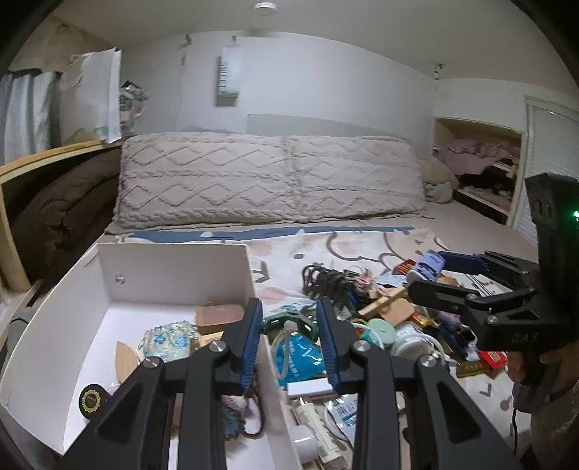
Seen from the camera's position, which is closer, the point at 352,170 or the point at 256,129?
the point at 352,170

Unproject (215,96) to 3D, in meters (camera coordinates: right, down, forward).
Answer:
(-0.394, -0.828, 0.960)

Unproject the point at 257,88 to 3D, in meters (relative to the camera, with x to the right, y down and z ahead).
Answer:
(-0.167, -0.881, 0.985)

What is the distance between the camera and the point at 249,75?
3.074 feet

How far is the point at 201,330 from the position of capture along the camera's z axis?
27.4 cm

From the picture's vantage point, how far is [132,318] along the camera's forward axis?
0.943 feet

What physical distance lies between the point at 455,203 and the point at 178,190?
154.5 centimetres

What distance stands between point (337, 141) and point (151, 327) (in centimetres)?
92.9

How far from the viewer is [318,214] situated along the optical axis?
798 mm

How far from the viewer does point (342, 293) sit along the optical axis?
0.365 metres

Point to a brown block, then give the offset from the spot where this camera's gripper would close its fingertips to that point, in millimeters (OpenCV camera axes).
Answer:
(217,312), offset (-105, 62, 182)

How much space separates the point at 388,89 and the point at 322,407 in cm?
166.2

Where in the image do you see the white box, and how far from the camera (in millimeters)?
(173, 249), 302 millimeters

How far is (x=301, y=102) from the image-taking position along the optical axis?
1075 mm

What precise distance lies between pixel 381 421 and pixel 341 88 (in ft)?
4.823

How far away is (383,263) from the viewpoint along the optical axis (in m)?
0.512

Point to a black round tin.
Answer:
(92, 399)

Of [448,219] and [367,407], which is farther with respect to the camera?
[448,219]

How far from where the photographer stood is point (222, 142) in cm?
71.5

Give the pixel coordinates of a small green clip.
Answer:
(278, 320)

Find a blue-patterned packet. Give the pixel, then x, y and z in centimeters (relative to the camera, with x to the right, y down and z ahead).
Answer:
(170, 340), at (-15.7, 12.3, 25.0)

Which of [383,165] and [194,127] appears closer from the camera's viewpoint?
[383,165]

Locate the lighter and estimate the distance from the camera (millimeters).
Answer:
(427, 265), 152 millimeters
